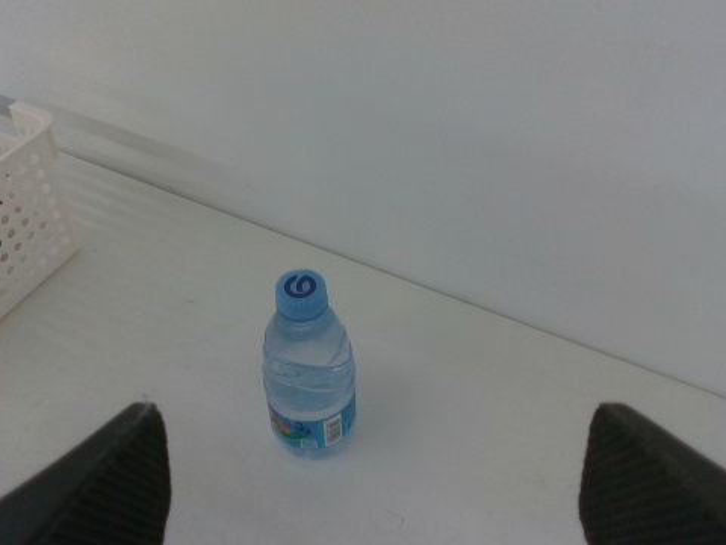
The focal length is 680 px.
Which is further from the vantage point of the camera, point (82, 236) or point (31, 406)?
point (82, 236)

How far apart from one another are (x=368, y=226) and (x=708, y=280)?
273mm

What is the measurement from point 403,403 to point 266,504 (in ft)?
0.439

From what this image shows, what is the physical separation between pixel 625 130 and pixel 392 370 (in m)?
0.255

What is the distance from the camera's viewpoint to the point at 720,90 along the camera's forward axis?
40.6cm

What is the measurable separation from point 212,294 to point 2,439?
0.209 meters

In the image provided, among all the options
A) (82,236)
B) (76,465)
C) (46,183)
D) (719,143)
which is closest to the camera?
(76,465)

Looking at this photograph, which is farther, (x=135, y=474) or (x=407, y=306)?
(x=407, y=306)

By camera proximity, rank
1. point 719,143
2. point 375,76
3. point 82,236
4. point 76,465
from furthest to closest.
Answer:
point 82,236 → point 375,76 → point 719,143 → point 76,465

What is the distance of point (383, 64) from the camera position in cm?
49.8

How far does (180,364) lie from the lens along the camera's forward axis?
22.44 inches

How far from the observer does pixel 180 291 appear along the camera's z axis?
2.067 ft

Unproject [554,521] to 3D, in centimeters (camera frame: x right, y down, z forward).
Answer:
(13.3, 17.3, 48.4)

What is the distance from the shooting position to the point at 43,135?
563 millimetres

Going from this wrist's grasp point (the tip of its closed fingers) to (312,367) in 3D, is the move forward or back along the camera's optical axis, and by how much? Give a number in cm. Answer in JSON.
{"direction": "forward", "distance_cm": 31.9}

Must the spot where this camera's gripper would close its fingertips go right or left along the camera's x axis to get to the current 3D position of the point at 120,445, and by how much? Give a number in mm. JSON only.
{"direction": "left", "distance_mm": 36}

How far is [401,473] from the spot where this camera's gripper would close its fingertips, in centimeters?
40.6

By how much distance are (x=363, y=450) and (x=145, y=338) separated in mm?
217

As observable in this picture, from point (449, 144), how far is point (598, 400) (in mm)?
235

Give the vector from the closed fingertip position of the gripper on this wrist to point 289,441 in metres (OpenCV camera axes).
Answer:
(-0.054, 0.089, 0.372)

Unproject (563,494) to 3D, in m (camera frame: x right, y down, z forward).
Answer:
(0.143, 0.159, 0.498)

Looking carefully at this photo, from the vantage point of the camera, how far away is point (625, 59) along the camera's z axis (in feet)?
1.371

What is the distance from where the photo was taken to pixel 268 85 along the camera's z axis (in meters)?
0.561

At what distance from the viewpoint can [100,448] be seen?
0.096m

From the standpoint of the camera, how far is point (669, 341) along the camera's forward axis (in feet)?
1.806

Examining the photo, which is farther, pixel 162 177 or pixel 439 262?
pixel 162 177

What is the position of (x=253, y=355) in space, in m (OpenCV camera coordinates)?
(-0.094, 0.071, 0.580)
